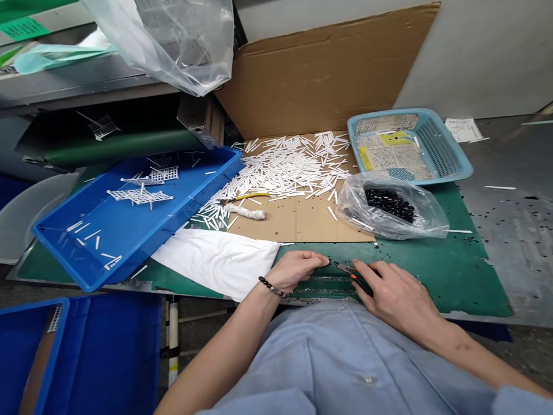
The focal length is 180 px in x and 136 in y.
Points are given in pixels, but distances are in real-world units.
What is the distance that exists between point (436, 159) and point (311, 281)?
19.28 inches

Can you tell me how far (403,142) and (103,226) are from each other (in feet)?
3.12

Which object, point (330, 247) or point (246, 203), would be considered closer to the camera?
point (330, 247)

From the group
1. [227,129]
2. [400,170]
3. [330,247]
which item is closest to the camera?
[330,247]

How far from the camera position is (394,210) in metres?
0.37

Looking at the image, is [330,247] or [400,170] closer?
[330,247]

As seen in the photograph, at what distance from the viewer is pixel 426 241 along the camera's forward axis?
37.2 centimetres

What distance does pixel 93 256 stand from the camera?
56.1 cm

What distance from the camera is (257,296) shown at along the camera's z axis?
0.28 meters

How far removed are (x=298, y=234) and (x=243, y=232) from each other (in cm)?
14.0

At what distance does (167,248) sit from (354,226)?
0.49 meters

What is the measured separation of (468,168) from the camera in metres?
0.36

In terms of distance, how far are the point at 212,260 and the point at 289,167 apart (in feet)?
1.25

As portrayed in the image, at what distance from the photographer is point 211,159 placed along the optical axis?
24.24 inches

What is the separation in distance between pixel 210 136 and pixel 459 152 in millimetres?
555

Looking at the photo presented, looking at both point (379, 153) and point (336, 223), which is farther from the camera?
point (379, 153)

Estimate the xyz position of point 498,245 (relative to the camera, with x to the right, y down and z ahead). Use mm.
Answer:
(451, 103, 348)

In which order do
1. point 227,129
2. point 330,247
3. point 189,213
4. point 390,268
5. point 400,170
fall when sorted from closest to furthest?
point 390,268 → point 330,247 → point 400,170 → point 189,213 → point 227,129

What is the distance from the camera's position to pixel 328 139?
0.55 m

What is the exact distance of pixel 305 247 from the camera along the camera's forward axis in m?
0.42

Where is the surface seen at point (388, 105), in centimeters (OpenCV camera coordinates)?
(28.3, -33.8, 44.9)

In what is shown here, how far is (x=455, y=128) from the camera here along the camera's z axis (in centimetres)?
47.7

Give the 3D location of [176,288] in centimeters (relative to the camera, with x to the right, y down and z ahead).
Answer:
(-24.1, 25.9, 45.3)
